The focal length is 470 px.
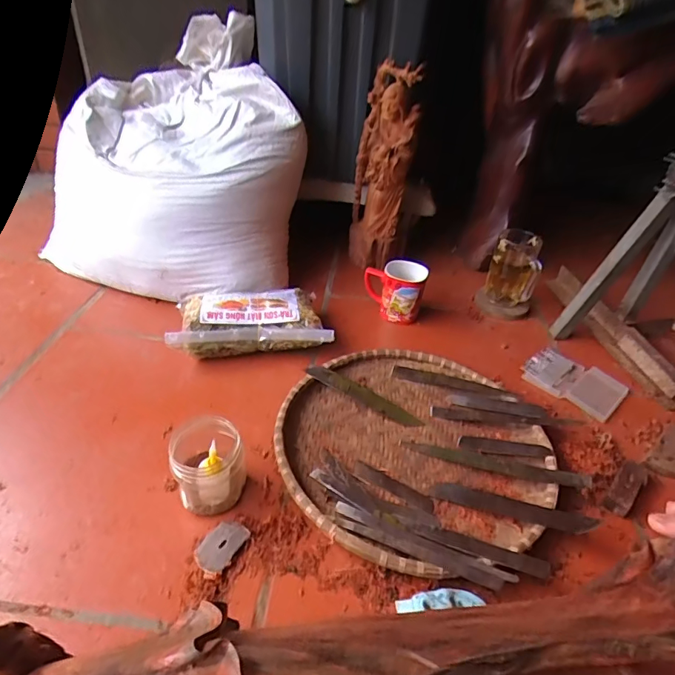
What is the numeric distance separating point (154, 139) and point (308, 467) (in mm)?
655

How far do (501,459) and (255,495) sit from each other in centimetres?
30.3

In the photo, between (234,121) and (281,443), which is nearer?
(281,443)

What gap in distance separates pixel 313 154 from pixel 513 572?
0.865m

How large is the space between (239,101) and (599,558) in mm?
889

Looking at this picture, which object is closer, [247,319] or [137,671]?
[137,671]

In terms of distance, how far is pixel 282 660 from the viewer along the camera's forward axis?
198 mm

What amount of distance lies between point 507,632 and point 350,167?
948 millimetres

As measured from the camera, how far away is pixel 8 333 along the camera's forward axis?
73.9 centimetres

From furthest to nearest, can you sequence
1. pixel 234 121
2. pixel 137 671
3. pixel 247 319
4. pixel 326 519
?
pixel 234 121
pixel 247 319
pixel 326 519
pixel 137 671

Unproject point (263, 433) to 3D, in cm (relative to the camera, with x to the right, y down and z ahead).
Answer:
(-9.5, 12.4, 60.3)

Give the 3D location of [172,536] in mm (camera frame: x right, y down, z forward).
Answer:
(-173, 207, 491)

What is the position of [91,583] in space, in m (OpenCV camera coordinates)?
(-0.235, 0.235, 0.449)

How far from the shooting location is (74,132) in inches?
32.84

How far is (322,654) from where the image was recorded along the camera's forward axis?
20.4 cm

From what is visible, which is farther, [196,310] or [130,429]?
[196,310]

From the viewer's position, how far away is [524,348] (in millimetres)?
817

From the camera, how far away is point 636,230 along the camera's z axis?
70.2 centimetres

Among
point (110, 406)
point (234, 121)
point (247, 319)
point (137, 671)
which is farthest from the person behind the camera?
point (234, 121)

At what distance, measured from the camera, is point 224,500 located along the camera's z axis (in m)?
0.512

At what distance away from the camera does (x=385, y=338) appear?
84.3cm

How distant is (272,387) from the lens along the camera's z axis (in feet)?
2.201

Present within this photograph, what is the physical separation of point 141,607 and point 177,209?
0.576m
